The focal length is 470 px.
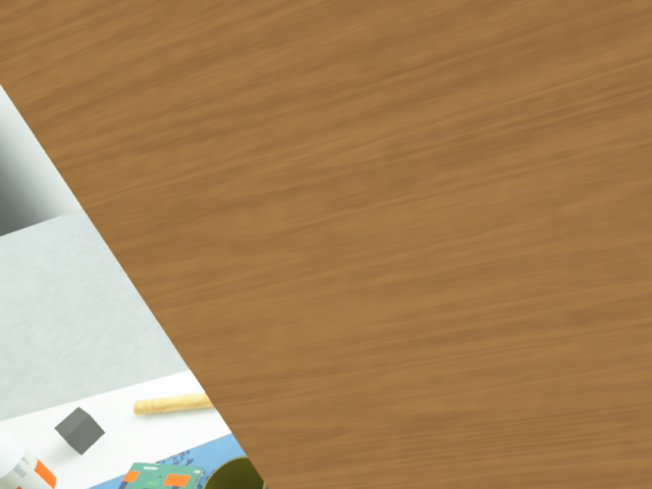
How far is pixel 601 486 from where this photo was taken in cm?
36.4

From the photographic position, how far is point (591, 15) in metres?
0.20

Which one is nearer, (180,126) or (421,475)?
(180,126)

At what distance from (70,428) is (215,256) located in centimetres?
67.7

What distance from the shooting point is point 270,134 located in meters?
0.24

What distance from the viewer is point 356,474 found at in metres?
0.39

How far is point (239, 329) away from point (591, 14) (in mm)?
256

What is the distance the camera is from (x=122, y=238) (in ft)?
0.93

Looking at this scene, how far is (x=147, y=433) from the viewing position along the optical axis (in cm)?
77.9

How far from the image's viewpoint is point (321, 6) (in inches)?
8.16

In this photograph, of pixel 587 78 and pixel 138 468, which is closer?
pixel 587 78

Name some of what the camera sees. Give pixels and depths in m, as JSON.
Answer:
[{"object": "cube", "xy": [79, 430], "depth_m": 0.781}]

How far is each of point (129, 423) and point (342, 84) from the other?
0.79 m

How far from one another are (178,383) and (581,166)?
798mm

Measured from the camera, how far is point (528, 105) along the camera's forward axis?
0.724 feet

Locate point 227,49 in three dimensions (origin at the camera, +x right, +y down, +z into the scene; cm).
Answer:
(-4.6, -9.1, 22.1)

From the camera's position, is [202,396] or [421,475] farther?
[202,396]

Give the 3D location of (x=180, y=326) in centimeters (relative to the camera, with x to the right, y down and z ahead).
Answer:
(-9.8, 5.5, 31.8)
